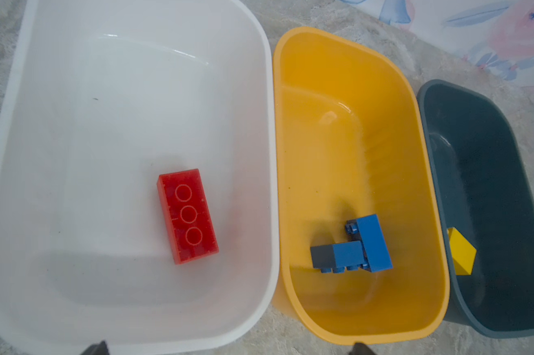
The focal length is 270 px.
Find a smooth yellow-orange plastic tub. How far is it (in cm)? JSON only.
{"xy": [352, 151], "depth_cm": 31.5}
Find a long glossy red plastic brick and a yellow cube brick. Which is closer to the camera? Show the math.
Long glossy red plastic brick: at (181, 190), depth ≈ 21.2 cm
Yellow cube brick: at (464, 251), depth ≈ 29.6 cm
Comparison: 21.2 < 29.6
Answer: long glossy red plastic brick
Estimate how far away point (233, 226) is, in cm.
23.2
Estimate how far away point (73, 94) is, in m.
0.219
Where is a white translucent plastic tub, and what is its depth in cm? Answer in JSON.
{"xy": [140, 88], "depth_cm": 24.0}
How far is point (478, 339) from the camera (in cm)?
32.2
